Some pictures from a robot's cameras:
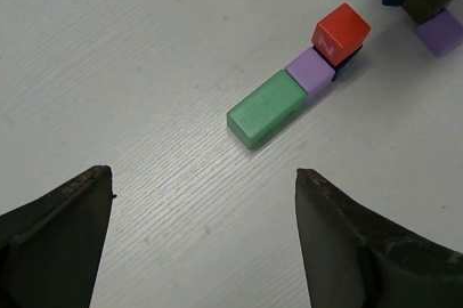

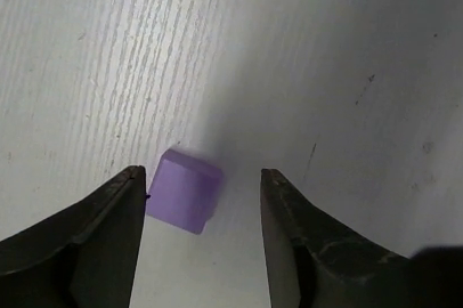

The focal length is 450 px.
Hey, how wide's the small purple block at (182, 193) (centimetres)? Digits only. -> 3.0
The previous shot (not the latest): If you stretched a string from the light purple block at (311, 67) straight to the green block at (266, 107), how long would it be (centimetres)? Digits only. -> 5.0
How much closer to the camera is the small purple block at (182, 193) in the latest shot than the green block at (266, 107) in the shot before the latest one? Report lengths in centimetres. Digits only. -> 14.6
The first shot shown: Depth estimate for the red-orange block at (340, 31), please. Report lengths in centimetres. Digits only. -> 33.4
